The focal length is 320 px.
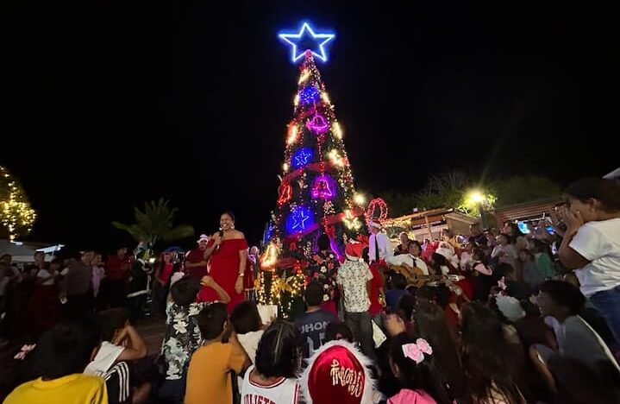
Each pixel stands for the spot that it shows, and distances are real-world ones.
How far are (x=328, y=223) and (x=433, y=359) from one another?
8686mm

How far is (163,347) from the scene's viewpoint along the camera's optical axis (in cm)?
313

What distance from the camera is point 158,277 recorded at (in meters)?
9.10

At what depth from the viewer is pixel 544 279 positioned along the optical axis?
6.16 m

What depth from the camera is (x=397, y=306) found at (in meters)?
4.71

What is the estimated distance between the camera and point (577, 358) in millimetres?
2613

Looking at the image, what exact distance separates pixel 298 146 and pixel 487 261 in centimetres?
745

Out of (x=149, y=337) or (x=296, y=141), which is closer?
(x=149, y=337)

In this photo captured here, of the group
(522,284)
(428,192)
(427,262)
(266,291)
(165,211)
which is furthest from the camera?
(428,192)

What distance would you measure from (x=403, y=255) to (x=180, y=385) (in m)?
5.10

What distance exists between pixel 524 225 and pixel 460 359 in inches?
656

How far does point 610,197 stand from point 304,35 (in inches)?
503

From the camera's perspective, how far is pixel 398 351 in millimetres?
2438

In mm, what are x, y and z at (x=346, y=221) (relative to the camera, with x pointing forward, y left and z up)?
(11117, -1259, -675)

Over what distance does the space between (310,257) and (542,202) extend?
20.4 metres

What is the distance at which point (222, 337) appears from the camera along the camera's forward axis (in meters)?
2.82

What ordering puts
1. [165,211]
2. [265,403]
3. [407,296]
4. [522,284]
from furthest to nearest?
[165,211]
[522,284]
[407,296]
[265,403]

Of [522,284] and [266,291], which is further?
[266,291]

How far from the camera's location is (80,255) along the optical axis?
25.1 feet

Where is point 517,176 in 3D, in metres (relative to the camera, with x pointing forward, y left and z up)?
(38.84, -25.25, 3.09)

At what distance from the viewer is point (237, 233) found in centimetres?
440

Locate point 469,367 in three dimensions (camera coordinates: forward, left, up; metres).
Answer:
(2.35, -1.17, -1.21)
